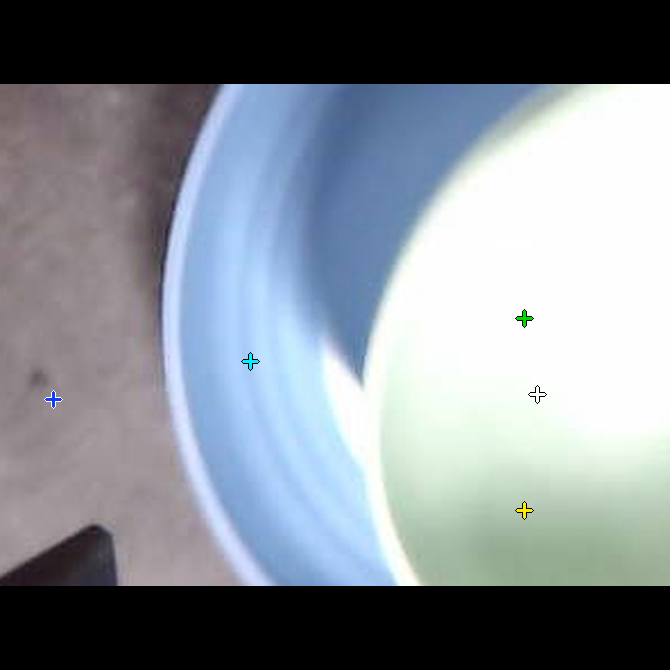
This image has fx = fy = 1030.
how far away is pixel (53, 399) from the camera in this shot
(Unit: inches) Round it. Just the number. 9
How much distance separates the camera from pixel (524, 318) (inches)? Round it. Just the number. 9
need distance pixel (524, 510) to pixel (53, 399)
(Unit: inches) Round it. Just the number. 4
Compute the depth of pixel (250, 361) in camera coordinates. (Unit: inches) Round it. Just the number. 8
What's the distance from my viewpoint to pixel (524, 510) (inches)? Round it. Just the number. 8
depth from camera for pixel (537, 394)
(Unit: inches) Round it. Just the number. 9
